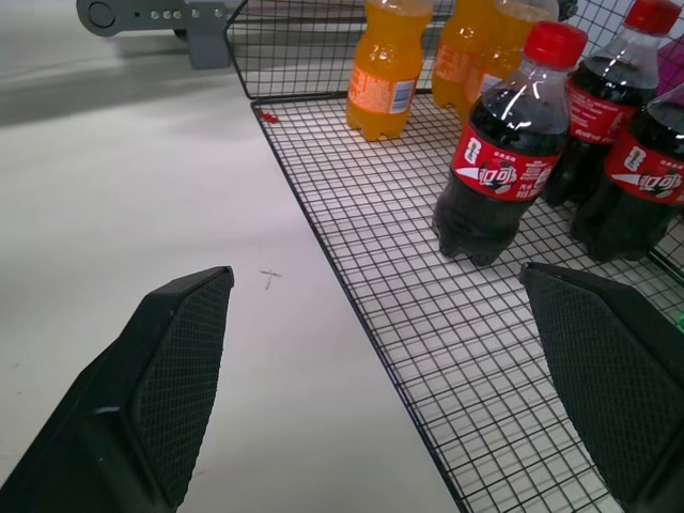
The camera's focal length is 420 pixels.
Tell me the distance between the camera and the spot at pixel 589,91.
Approx. 30.2 cm

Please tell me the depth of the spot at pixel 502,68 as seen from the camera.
Approx. 38.6 cm

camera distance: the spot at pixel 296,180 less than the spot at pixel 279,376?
No

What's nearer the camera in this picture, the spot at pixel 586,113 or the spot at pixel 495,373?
The spot at pixel 495,373

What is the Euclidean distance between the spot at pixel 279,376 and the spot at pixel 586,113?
Approx. 28.6 cm

